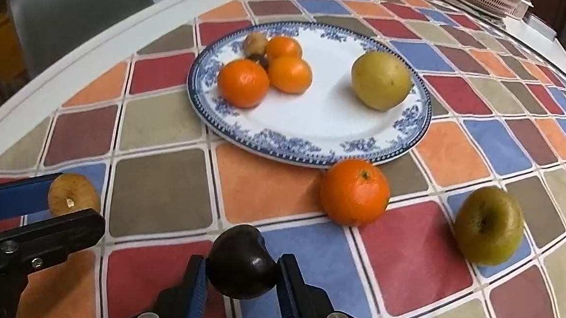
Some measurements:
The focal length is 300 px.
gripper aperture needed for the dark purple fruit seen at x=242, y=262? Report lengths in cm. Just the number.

2.5

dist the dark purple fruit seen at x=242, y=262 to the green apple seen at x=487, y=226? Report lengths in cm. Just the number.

14.0

